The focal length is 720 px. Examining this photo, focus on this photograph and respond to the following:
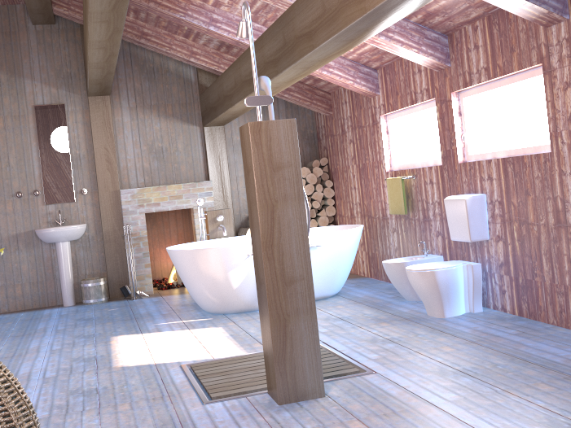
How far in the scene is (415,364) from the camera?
4300 millimetres

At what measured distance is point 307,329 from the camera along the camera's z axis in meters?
3.81

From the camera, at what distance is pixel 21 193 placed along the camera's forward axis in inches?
337

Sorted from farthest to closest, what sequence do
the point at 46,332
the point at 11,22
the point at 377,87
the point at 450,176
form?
the point at 11,22 → the point at 377,87 → the point at 46,332 → the point at 450,176

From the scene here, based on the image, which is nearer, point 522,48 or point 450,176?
point 522,48

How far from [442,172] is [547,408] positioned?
3.17 metres

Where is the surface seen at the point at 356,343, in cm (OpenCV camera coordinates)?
(49, 89, 499)

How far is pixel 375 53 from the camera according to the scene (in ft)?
22.4

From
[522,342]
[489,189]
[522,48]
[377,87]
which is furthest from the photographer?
[377,87]

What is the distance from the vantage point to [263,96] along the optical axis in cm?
401

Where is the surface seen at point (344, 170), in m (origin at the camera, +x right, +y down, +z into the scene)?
(0.71, -0.52, 8.64)

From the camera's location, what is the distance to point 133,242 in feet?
28.6

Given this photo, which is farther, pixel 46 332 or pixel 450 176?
pixel 46 332

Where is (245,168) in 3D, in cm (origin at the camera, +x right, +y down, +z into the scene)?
(-22, -25, 392)

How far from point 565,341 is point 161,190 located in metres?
5.52

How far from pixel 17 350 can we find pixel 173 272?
11.3 feet

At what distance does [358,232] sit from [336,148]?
202 centimetres

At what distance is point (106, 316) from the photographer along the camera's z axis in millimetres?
7432

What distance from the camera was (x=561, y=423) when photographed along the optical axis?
3.10 meters

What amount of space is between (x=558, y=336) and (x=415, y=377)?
116 centimetres

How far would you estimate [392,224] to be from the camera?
292 inches

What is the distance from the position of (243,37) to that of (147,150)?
16.6ft
